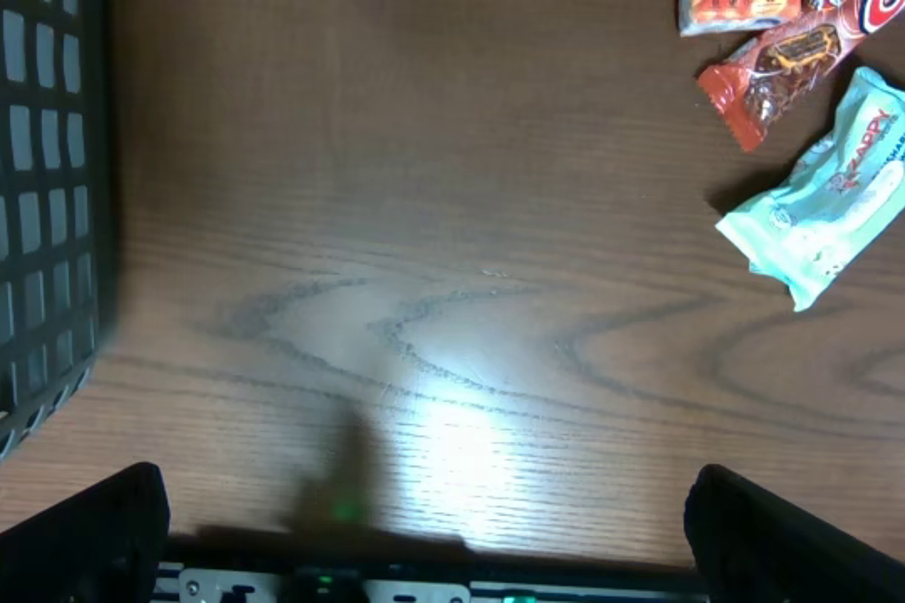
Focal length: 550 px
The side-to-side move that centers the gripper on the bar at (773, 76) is 0.189 m to the right.
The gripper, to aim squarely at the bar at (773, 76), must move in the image up.
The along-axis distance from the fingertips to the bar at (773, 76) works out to 0.245 m.
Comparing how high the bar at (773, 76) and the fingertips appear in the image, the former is higher.
